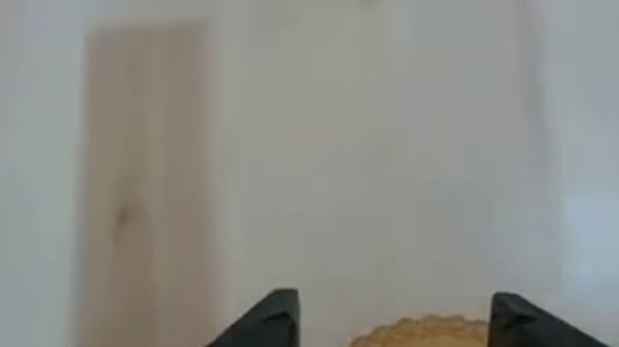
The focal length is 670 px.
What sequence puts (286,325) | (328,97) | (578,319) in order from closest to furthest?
(286,325)
(578,319)
(328,97)

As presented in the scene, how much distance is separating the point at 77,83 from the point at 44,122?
0.60 inches

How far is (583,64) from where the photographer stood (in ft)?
0.618

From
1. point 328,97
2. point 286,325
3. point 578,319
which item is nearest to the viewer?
point 286,325

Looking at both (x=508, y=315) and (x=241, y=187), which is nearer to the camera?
(x=508, y=315)

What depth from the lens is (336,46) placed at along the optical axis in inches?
7.81

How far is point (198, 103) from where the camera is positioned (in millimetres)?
199

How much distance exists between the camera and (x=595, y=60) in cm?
18.8

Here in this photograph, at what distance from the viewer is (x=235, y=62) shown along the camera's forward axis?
0.201 meters

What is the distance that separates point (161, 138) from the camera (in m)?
0.198

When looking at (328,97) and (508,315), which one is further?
(328,97)

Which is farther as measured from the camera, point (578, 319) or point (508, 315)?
point (578, 319)

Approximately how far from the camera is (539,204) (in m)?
0.181

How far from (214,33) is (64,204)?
6.7 cm

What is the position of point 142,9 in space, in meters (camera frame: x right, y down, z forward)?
(-0.051, -0.050, 0.208)

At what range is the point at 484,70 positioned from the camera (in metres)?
0.191

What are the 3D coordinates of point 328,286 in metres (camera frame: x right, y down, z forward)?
(0.005, 0.031, 0.183)

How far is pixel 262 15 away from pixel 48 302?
0.105 meters

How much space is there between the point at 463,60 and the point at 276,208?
0.226 feet

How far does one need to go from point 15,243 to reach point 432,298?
0.121 m

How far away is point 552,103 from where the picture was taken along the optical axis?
187 millimetres

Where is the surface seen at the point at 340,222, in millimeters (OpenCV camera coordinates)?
(9, 14, 186)
